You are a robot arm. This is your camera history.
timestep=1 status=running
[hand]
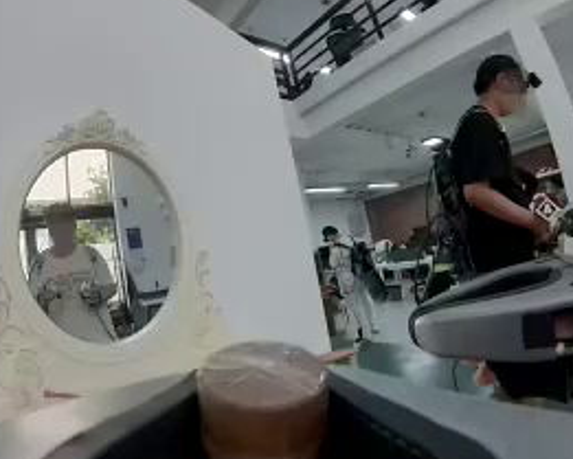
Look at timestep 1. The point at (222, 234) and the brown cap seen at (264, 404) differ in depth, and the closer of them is the brown cap seen at (264, 404).
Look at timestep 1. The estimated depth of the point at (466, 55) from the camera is 8 ft.
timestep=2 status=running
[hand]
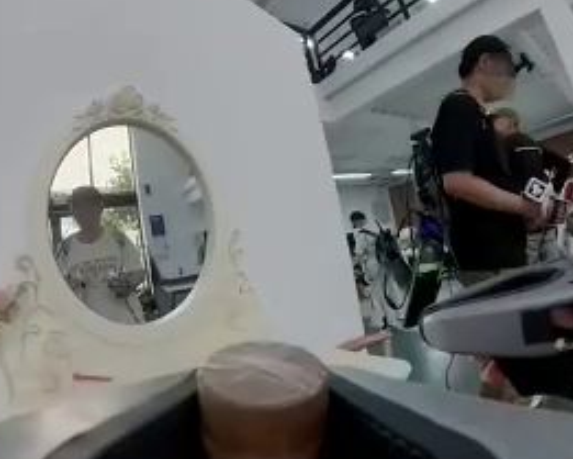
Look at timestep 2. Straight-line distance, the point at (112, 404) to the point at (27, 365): 3 ft.
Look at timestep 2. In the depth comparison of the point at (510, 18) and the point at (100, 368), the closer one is the point at (100, 368).
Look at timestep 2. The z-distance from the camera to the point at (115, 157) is 3 ft.
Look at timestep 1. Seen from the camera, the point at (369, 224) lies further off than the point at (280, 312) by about 16 ft.
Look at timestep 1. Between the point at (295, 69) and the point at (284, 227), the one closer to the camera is the point at (284, 227).
